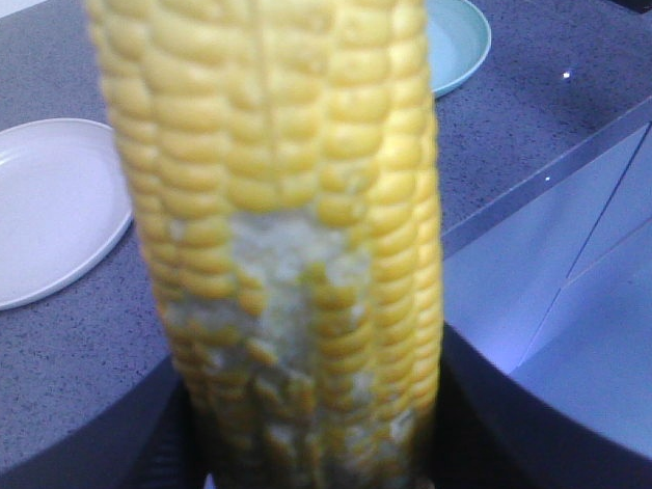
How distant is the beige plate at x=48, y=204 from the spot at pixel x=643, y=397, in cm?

132.4 centimetres.

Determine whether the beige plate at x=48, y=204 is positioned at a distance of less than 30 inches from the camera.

Yes.

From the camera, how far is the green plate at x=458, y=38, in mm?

594 millimetres.

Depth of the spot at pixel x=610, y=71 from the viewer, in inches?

22.1 inches.

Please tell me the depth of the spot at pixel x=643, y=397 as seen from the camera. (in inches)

48.6 inches.

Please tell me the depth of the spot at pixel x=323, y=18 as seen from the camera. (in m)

0.061 metres.

